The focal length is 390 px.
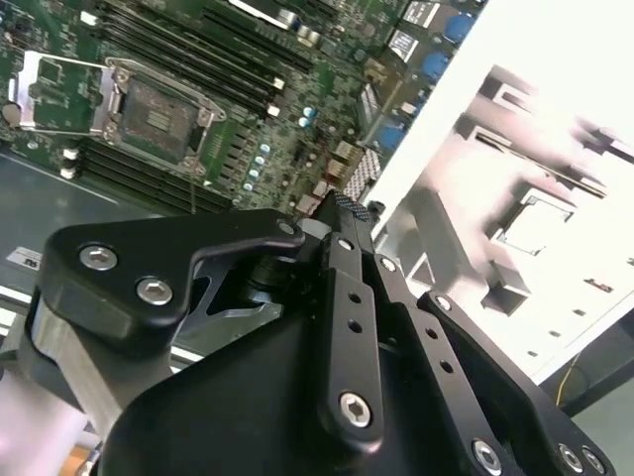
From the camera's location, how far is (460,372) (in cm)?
8.7

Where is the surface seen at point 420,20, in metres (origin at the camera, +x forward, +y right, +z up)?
(0.288, 0.078, 0.159)

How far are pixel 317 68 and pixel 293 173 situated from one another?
0.300 ft

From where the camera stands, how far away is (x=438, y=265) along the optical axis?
0.290 m

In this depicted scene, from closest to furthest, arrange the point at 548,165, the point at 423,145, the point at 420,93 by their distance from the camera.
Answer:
the point at 423,145 → the point at 420,93 → the point at 548,165

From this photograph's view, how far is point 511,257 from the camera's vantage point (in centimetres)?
41.1

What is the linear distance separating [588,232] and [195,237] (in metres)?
0.433

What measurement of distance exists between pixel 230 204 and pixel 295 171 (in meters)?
0.073

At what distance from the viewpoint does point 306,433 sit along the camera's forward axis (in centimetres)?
6.4

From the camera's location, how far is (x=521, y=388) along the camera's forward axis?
9.5cm

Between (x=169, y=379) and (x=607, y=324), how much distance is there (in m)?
0.548

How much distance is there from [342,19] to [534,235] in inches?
10.49

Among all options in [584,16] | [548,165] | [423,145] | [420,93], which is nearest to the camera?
[423,145]

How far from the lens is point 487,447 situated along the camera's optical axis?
69 millimetres

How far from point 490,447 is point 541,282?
0.427m

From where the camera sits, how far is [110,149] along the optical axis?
13.78 inches

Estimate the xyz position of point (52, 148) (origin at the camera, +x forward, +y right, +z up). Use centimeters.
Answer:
(35.4, -23.9, 7.9)

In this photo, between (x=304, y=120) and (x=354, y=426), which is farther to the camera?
(x=304, y=120)

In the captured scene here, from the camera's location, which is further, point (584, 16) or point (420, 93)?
point (584, 16)

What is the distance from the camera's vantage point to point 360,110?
298 millimetres

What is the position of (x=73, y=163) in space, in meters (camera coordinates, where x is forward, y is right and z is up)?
(0.345, -0.215, 0.064)

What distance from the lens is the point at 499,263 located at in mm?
415

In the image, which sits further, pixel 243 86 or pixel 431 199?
pixel 431 199
